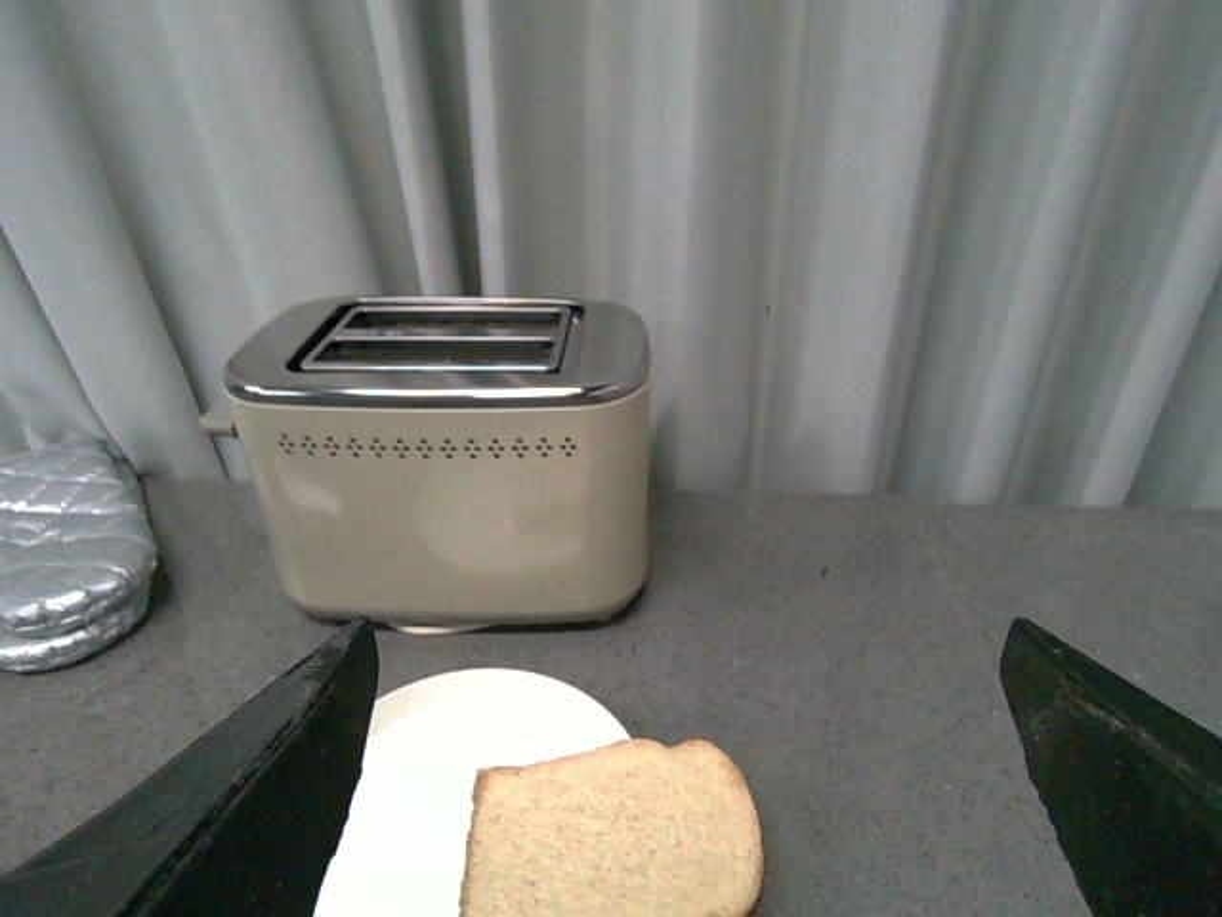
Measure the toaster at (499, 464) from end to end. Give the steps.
Physical span ≈ 23.8 cm
Edge pixels: (249, 461), (648, 466)
Span in the image = √((648 - 249)² + (466 - 461)²) = 399 px
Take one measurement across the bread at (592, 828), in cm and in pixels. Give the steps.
Physical span ≈ 13.7 cm
Edge pixels: (472, 828), (758, 828)
Span in the image = 758 - 472 = 286 px
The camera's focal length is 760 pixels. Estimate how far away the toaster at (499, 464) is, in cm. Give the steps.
Depth = focal length × physical span / span in the image = 760 × 23.8 / 399 = 45.3 cm
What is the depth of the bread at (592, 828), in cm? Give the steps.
Depth = focal length × physical span / span in the image = 760 × 13.7 / 286 = 36.4 cm
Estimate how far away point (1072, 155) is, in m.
0.513
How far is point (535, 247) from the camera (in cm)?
60.4
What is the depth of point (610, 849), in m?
0.347
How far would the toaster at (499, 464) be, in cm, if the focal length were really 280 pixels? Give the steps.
Depth = focal length × physical span / span in the image = 280 × 23.8 / 399 = 16.7 cm
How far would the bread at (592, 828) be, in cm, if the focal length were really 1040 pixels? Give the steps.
Depth = focal length × physical span / span in the image = 1040 × 13.7 / 286 = 49.8 cm
